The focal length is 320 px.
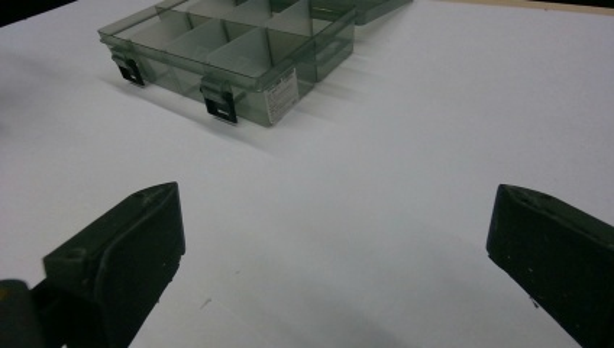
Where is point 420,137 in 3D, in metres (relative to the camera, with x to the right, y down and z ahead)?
(0.075, -0.024, 0.207)

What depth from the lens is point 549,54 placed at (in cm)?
26.2

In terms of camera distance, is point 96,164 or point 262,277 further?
point 96,164

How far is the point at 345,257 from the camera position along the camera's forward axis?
15.3cm

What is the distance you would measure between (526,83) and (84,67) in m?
0.410

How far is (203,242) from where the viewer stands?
0.166 metres

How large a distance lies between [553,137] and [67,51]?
47.5 centimetres

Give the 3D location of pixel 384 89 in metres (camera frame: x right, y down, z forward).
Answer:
(0.061, -0.066, 0.248)

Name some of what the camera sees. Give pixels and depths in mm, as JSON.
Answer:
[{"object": "label", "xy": [283, 93], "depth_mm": 220}]

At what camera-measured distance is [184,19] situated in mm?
292

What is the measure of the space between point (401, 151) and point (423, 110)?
0.153 ft

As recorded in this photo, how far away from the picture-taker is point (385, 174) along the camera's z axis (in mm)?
187

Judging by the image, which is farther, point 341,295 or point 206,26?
point 206,26

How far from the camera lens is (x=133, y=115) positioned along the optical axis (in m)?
0.256

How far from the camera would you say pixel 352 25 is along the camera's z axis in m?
0.263

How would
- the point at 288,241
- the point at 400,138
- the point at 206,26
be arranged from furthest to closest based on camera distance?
1. the point at 206,26
2. the point at 400,138
3. the point at 288,241

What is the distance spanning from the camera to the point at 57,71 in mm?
325

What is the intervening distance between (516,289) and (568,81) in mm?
186
